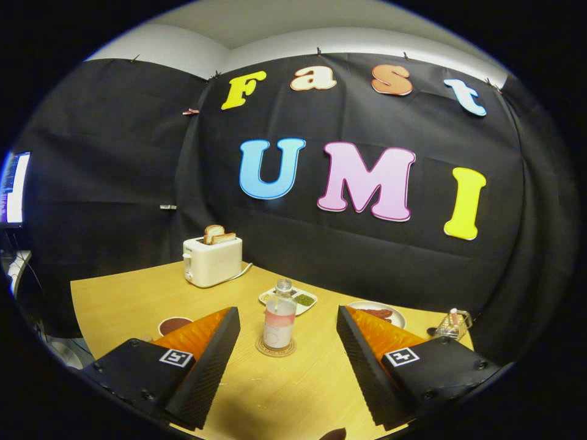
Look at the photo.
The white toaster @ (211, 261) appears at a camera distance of 61 centimeters.
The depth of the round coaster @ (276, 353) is 31 centimeters.
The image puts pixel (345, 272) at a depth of 71 centimeters.
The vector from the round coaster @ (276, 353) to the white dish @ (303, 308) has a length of 20 centimeters.
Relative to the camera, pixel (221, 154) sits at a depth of 98 centimeters.
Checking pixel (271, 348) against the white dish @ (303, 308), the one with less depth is pixel (271, 348).
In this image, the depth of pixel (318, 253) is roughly 76 centimeters.
